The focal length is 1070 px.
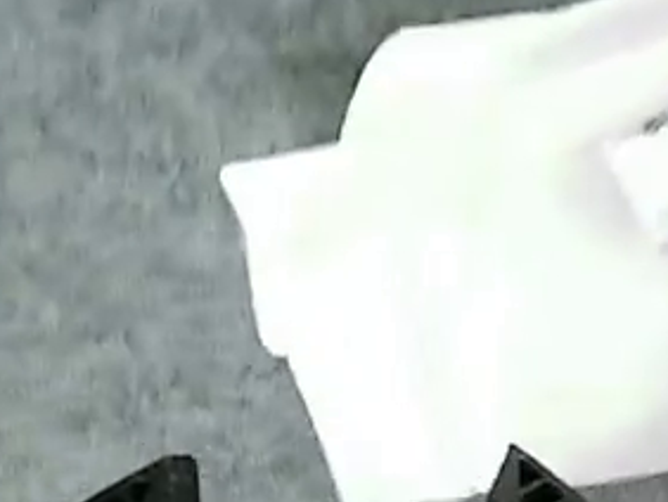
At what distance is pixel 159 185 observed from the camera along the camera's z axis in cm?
16.7

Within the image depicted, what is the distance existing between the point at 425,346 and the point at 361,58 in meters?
0.04

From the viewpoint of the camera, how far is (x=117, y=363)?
0.18 meters

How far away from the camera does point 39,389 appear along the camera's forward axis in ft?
0.59

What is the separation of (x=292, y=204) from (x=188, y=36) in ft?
0.10

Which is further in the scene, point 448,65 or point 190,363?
point 190,363

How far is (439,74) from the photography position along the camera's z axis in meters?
0.16

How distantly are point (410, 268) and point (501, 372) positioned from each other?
22mm

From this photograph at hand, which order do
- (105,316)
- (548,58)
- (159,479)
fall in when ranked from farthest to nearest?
(105,316)
(548,58)
(159,479)

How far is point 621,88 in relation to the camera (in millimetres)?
155

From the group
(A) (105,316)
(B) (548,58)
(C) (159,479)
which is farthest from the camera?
(A) (105,316)

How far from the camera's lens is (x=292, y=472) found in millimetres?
192

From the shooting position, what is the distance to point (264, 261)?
0.538 ft

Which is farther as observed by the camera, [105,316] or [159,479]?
[105,316]

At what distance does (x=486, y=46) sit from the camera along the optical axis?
0.16 meters

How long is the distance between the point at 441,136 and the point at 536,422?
0.05m

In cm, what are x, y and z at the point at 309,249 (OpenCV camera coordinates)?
(-0.4, 0.0, 16.4)

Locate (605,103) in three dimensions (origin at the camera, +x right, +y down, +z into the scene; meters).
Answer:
(0.038, -0.020, 0.156)

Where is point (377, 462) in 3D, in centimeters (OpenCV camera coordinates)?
(0.7, 3.5, 17.6)

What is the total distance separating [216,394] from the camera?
18.4 cm
